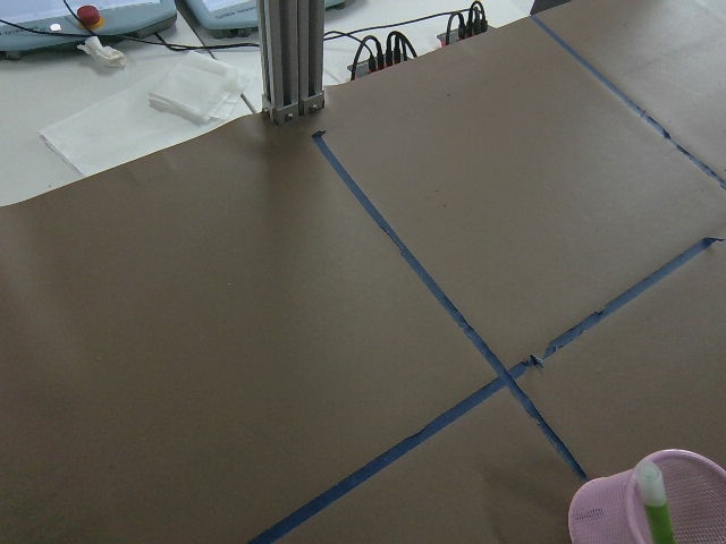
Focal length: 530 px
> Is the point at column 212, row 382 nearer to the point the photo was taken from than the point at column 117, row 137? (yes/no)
Yes.
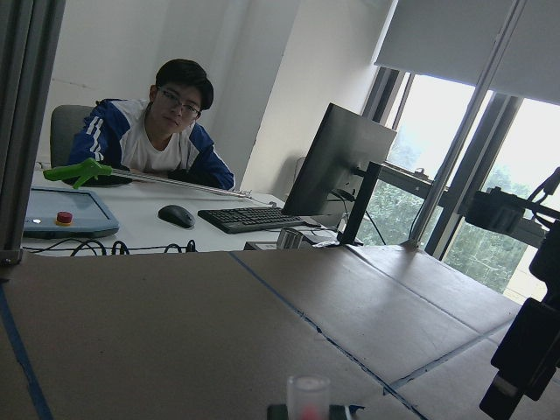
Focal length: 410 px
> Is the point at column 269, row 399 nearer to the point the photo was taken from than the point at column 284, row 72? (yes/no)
Yes.
